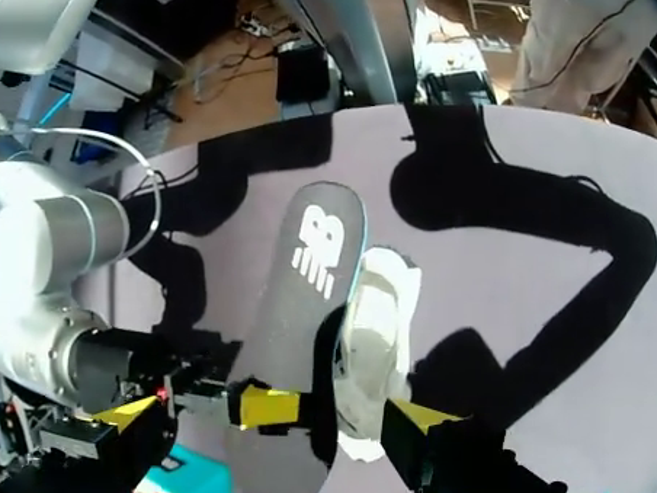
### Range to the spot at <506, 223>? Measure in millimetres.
388 millimetres

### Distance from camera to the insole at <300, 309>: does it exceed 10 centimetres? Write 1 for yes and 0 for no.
1

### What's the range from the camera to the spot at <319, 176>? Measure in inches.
18.8 inches

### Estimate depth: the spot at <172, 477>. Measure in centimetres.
37.4 centimetres

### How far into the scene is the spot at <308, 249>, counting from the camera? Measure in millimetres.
206 millimetres

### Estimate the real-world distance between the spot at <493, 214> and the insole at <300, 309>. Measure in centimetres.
33.7 centimetres

